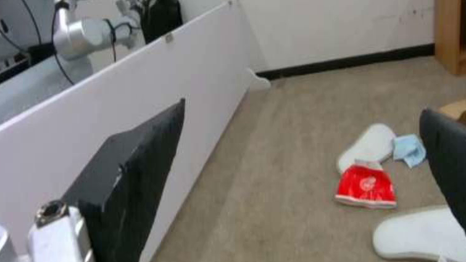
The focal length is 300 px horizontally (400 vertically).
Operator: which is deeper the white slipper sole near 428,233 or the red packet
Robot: red packet
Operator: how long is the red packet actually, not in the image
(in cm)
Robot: 14.9
